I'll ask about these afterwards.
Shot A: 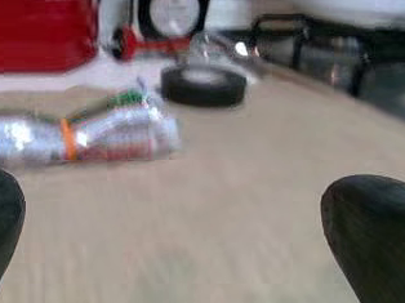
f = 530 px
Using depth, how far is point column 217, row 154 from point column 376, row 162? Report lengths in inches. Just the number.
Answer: 4
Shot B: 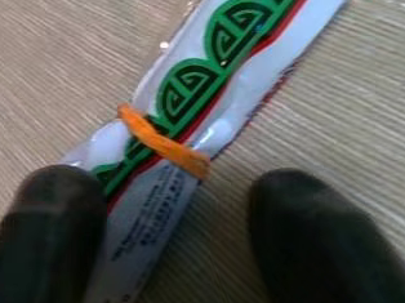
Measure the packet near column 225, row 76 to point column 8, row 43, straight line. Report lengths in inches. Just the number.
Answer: 3
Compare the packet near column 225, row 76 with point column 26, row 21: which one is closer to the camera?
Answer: packet near column 225, row 76
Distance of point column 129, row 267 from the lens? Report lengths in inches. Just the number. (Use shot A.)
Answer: 8
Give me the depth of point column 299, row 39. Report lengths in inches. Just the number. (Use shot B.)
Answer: 5
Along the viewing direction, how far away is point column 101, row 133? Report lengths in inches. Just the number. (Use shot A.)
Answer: 11
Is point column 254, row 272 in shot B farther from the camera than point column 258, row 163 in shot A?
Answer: no
